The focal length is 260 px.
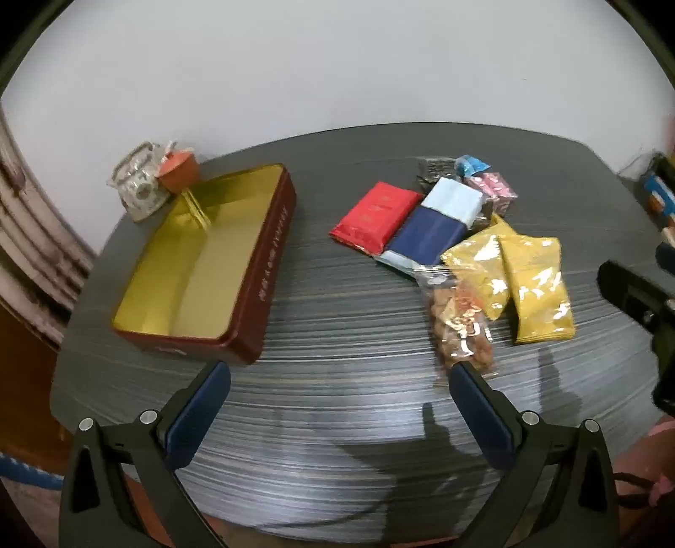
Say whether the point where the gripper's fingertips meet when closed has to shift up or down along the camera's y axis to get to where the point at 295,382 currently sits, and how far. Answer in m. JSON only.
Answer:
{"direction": "down", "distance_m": 0.045}

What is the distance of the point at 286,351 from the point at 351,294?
7.7cm

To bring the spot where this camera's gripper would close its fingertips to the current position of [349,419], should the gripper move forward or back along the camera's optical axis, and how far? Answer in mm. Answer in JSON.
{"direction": "forward", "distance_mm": 42}

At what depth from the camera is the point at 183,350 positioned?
19.8 centimetres

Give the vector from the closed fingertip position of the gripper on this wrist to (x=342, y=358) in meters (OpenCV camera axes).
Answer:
(0.004, 0.024, 0.070)

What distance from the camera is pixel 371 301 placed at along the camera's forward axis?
225mm

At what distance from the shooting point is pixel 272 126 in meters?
0.444

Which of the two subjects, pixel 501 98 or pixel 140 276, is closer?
pixel 140 276

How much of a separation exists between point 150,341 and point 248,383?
102 millimetres

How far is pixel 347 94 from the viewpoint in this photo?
1.274 ft

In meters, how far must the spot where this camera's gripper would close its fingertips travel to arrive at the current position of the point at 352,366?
0.072

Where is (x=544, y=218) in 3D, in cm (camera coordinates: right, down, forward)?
(25.6, -8.2, 24.0)

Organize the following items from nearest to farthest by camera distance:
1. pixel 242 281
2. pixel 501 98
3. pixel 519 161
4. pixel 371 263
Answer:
pixel 242 281 < pixel 371 263 < pixel 519 161 < pixel 501 98

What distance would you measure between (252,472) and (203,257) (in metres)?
0.255

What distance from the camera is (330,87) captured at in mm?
376

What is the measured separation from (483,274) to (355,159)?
0.869ft

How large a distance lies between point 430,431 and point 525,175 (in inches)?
14.43

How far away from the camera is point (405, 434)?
6.19 inches

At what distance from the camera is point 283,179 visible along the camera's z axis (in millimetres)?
283

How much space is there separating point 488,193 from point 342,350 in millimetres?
218

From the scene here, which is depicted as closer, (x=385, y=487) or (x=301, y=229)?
(x=385, y=487)

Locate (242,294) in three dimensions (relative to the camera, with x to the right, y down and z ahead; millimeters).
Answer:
(-76, 9, 197)

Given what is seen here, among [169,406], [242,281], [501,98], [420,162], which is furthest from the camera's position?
[501,98]

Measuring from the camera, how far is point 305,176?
0.357 metres

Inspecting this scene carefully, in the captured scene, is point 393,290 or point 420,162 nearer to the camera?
point 393,290

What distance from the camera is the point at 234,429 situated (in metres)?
0.180

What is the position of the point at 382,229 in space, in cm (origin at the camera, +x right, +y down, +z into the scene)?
(4.4, -5.3, 24.9)
